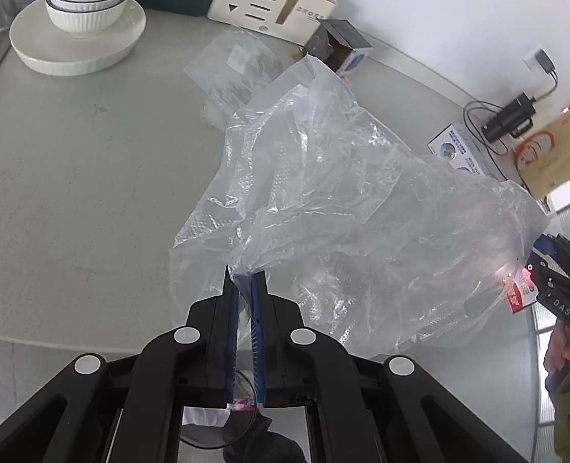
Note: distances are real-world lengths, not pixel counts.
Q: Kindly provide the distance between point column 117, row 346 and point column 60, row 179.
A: 7.0 inches.
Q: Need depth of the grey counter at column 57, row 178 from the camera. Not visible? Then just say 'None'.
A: 10.2 inches.
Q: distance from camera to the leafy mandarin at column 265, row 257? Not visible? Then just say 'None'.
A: None
